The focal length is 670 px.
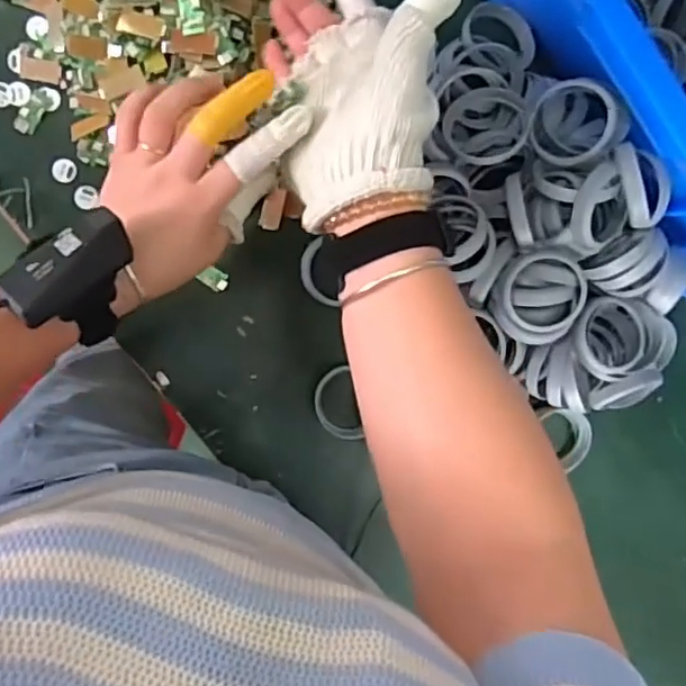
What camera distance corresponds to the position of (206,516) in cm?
36.2

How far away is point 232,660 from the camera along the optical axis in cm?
21.7

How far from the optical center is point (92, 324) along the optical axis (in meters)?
0.39

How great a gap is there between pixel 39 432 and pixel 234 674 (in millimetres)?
400

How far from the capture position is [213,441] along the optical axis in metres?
0.53

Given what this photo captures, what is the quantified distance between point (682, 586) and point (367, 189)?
0.53 metres

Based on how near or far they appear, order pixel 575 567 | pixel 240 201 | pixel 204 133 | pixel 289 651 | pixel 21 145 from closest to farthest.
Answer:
1. pixel 289 651
2. pixel 575 567
3. pixel 204 133
4. pixel 240 201
5. pixel 21 145

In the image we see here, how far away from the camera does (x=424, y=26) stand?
0.36 m

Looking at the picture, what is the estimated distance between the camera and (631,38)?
0.43m

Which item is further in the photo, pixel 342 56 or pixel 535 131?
pixel 535 131

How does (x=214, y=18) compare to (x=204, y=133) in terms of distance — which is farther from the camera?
(x=214, y=18)

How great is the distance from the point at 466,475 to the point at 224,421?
25.7cm

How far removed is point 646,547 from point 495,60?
0.46 metres

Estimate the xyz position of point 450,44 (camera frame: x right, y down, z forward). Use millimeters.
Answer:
(82, -230, 512)

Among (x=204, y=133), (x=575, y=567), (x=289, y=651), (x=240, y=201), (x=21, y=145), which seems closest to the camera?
(x=289, y=651)

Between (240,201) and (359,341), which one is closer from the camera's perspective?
(359,341)

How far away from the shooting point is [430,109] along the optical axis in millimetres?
372

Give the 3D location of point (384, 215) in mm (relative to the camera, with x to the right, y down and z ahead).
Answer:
(22, -69, 362)

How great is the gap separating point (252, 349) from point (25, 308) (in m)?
0.22

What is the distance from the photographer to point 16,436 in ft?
1.77

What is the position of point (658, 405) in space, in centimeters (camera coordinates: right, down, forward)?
(28.0, 5.5, 62.0)

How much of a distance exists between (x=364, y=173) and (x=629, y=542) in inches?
18.55

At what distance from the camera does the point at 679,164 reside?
464 mm
